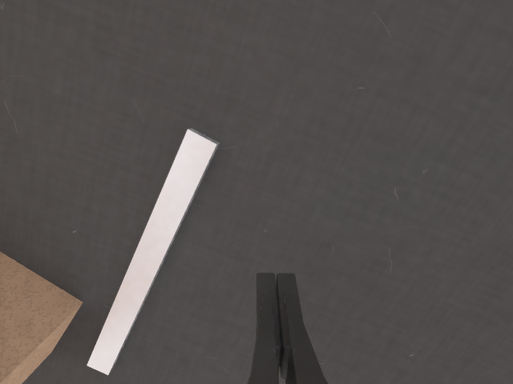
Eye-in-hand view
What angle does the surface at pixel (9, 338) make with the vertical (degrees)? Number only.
0
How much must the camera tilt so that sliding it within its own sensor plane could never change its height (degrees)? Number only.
17
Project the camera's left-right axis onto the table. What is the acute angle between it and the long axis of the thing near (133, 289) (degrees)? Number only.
62
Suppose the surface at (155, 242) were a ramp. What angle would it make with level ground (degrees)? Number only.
0
